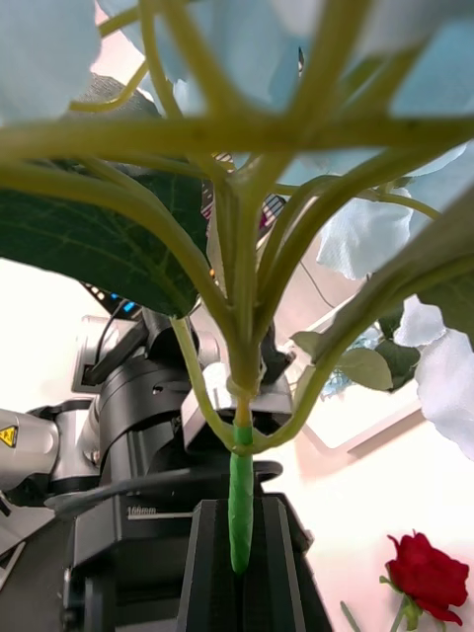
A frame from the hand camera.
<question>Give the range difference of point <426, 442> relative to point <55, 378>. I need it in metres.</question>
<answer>I'd say -1.898 m.</answer>
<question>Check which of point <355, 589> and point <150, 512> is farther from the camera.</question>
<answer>I think point <355, 589>.</answer>
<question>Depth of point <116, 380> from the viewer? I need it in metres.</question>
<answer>About 0.269 m.</answer>
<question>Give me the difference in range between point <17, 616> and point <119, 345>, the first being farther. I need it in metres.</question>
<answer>2.215 m more distance.</answer>
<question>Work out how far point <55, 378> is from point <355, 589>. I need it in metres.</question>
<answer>Somewhere around 2.364 m.</answer>
